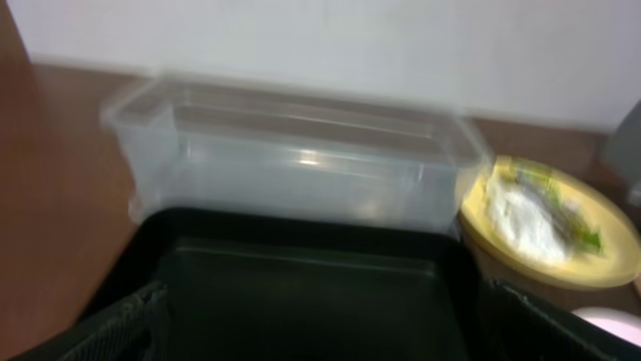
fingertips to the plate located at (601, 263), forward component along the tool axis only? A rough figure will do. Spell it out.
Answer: Eighteen centimetres.
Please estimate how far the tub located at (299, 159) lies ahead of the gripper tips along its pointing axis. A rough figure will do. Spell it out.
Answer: Seventeen centimetres.
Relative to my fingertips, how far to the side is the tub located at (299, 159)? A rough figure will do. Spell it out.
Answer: Left by two centimetres.
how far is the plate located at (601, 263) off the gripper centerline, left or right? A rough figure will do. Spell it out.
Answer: Right by twenty-eight centimetres.
